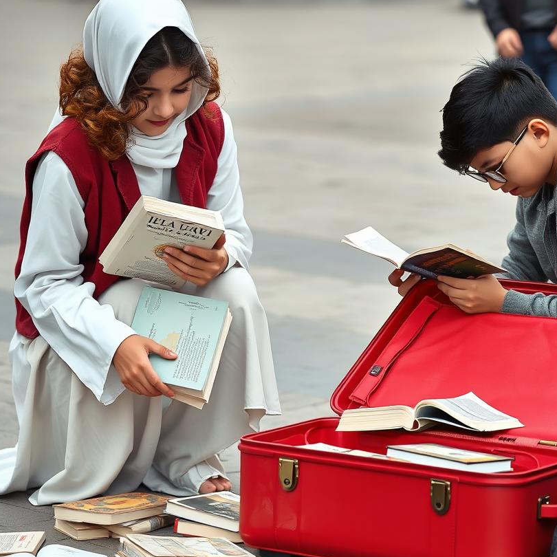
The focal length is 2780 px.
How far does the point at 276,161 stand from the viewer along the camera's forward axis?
735 inches

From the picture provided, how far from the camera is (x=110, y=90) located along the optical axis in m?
7.41

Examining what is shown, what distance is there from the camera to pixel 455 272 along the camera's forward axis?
723cm

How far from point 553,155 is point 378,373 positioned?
0.74 meters

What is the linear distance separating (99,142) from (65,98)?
0.31 metres

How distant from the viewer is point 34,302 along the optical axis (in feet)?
24.6

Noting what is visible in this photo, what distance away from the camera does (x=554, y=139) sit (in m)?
7.19

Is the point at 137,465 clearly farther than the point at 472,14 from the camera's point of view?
No

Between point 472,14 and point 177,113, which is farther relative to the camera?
point 472,14

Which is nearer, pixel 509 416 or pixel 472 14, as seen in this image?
pixel 509 416

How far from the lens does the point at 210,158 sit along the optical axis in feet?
26.0

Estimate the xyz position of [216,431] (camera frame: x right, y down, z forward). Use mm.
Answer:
(-172, 428, 7775)

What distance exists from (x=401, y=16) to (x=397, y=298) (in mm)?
27226

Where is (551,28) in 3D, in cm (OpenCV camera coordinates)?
(130, -119, 1327)

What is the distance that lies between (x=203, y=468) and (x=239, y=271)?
0.60m

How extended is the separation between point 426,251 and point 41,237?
1123 millimetres

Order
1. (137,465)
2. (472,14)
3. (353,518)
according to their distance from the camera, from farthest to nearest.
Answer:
(472,14) → (137,465) → (353,518)

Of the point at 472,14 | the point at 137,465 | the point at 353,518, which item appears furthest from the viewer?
the point at 472,14

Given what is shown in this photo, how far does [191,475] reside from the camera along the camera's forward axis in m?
7.84

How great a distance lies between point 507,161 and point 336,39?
26038 millimetres

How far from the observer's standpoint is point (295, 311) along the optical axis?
11.9m

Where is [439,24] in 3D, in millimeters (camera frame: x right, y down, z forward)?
(2092, -3311, 36239)

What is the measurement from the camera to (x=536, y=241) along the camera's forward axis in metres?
7.65
